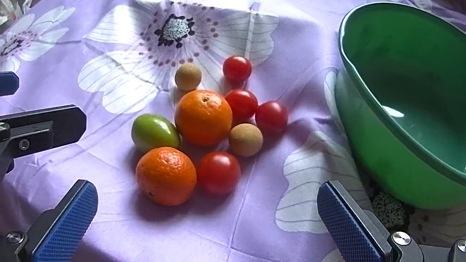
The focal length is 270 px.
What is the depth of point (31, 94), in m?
0.24
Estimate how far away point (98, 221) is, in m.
0.15
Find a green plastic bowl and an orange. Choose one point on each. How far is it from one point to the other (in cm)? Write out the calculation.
Green plastic bowl: at (432, 117), depth ≈ 20.3 cm
Orange: at (165, 174), depth ≈ 16.4 cm
Gap in the image plane ≈ 26.3 cm
Depth gap = 20.3 - 16.4 = 3.9 cm
Straight-line distance = sqrt(gap in the image plane^2 + depth gap^2) = sqrt(26.3^2 + 3.9^2) = 26.6 cm
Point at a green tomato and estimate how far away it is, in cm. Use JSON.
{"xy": [153, 131], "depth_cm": 19.9}
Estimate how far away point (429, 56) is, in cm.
21.9
